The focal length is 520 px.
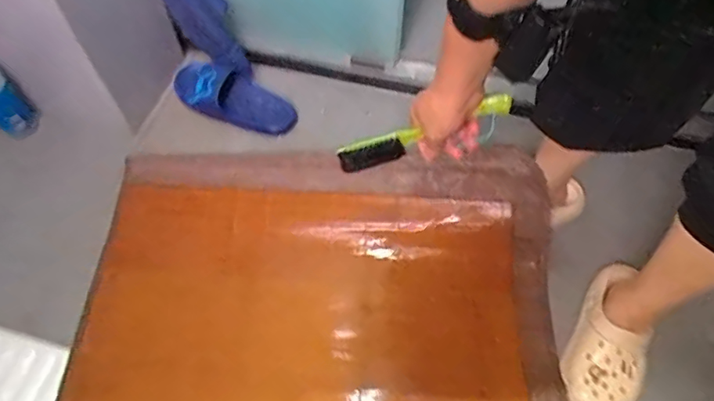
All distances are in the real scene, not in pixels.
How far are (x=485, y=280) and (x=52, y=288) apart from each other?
118.8cm

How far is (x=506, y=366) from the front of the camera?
0.797 meters

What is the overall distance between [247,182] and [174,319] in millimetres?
262

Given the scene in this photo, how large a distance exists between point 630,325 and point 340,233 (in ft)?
1.544

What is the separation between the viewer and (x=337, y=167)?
3.058 ft

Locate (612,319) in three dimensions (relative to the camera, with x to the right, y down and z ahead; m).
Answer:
(0.372, 0.172, 0.759)

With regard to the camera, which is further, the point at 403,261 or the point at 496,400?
the point at 403,261

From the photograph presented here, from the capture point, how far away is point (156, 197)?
0.931 m

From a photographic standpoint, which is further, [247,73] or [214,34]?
[247,73]

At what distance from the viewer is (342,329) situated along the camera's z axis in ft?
2.831

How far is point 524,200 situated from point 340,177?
318 millimetres

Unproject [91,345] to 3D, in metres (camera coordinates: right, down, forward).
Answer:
(-0.437, 0.238, 0.859)

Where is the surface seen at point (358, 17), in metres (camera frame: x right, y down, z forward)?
(0.002, -0.344, 0.981)

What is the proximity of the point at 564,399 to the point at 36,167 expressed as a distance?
3.853ft

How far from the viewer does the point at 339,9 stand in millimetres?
963

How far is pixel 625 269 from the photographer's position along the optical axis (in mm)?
834

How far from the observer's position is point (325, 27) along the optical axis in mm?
983

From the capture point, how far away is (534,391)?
2.510ft

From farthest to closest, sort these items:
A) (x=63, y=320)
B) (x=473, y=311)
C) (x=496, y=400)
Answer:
(x=63, y=320)
(x=473, y=311)
(x=496, y=400)

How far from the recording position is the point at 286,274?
91.4 cm

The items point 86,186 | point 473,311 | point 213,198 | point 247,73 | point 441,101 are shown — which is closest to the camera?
point 441,101

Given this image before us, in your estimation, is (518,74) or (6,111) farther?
(6,111)

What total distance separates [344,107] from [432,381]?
58.2 centimetres
